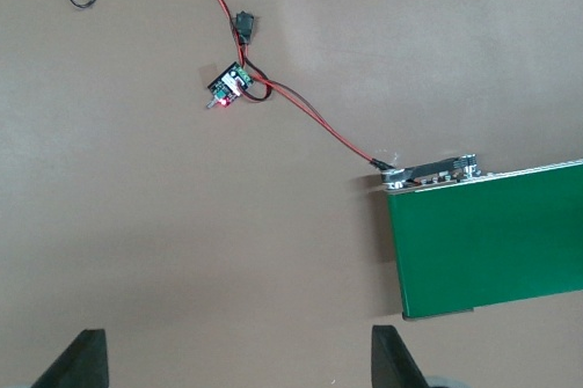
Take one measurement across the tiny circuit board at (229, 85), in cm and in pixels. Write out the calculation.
Actual span ≈ 6.3 cm
Edge pixels: (208, 104), (245, 72)
Span in the image = √((245 - 208)² + (104 - 72)²) = 49 px
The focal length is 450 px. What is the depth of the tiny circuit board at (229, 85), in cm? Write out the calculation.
Depth = focal length · actual span / span in the image = 450 · 6.3 / 49 = 57.9 cm
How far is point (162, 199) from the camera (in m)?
0.583
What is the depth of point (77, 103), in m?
0.573
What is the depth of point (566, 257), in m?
0.518
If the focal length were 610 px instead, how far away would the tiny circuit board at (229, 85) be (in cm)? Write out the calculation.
Depth = focal length · actual span / span in the image = 610 · 6.3 / 49 = 78.4 cm
